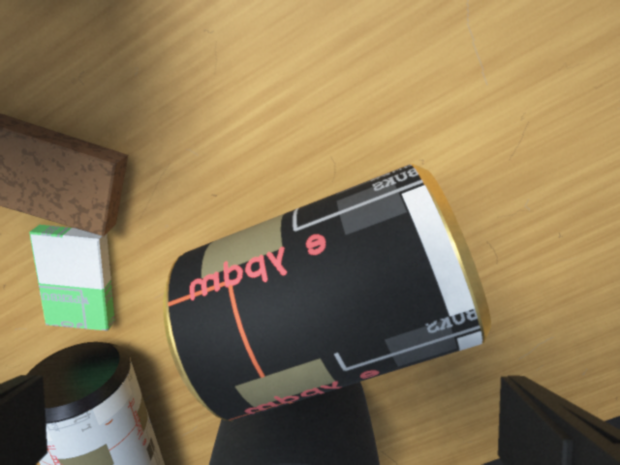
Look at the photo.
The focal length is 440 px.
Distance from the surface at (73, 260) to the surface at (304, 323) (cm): 12.6
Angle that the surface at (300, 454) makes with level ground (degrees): 90
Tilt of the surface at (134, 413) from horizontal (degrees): 83
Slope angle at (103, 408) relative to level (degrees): 51
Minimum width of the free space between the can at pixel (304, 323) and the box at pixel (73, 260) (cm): 4.4
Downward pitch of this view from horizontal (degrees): 64
